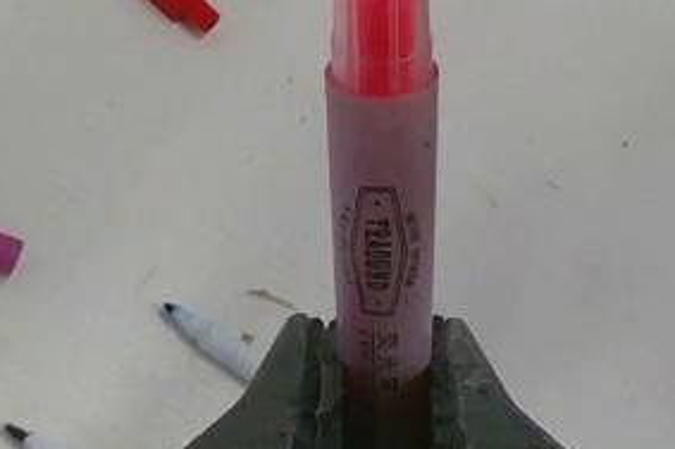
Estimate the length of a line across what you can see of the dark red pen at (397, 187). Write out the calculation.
Physical size ≈ 1.0 cm
Edges: (332, 187), (435, 187)
Size in pixels = 435 − 332 = 103 px
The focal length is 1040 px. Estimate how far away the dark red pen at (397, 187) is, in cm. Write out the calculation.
Distance = focal length × physical size ÷ size in pixels = 1040 × 1.0 ÷ 103 = 10.1 cm
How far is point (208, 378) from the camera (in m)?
0.317
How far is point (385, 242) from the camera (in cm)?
10.5
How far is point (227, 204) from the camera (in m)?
0.345
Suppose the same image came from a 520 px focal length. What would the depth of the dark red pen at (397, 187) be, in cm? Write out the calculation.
Distance = focal length × physical size ÷ size in pixels = 520 × 1.0 ÷ 103 = 5.0 cm
